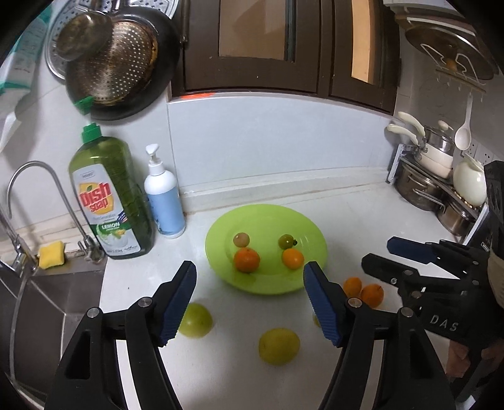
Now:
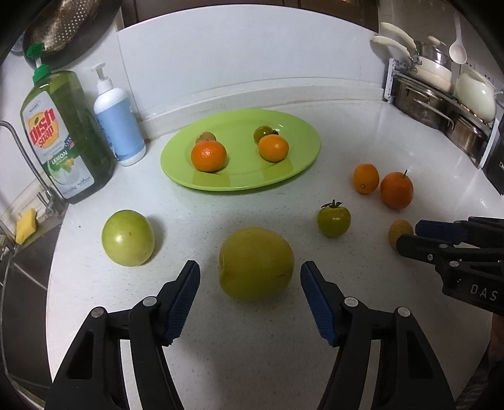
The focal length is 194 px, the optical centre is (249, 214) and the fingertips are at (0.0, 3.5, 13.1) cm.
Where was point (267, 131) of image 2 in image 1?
[289, 240]
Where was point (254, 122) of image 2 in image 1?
[279, 227]
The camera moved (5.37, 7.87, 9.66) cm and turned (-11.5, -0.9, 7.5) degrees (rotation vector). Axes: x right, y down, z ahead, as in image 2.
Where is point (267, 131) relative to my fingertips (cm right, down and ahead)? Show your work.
Same point in image 1: (289, 240)
Lens distortion: too large to triangulate
Estimated depth: about 24.0 cm
Right of the camera: about 2.4 cm
Down from the camera: about -11.0 cm
From the fingertips = (right, down, depth) - fingertips = (2.4, -11.0, 24.0) - (0.0, 3.5, 13.1) = (2.4, -14.5, 10.9) cm
Between the fingers? no
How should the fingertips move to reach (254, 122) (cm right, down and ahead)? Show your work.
Same point in image 1: (279, 227)
Lens distortion: too large to triangulate
Estimated depth: about 30.4 cm
Right of the camera: about 0.9 cm
Down from the camera: about -15.6 cm
From the fingertips = (right, down, depth) - fingertips = (0.9, -15.6, 30.4) - (0.0, 3.5, 13.1) = (0.9, -19.1, 17.3) cm
Between the fingers? no
